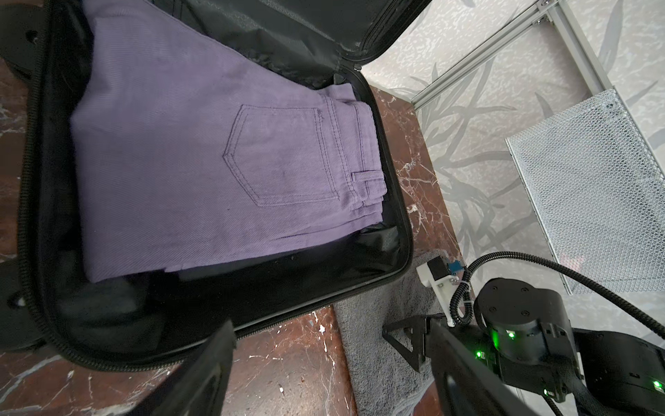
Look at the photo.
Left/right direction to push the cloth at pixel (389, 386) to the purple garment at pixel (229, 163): left.
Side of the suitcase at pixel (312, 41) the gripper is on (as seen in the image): right
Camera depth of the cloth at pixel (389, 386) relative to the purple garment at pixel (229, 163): farther.
